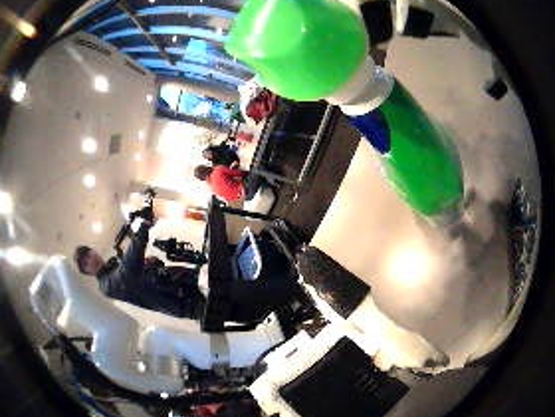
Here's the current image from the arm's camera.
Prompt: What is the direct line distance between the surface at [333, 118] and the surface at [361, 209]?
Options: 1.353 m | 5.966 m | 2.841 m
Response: 1.353 m

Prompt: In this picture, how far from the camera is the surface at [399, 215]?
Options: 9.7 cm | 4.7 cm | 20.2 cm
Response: 20.2 cm

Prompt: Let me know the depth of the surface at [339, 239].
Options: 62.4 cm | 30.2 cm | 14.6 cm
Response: 30.2 cm

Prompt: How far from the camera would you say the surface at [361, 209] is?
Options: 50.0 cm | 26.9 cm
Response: 26.9 cm

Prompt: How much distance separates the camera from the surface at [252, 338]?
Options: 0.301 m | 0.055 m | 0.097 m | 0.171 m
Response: 0.301 m

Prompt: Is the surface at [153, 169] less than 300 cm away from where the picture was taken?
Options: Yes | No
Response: No

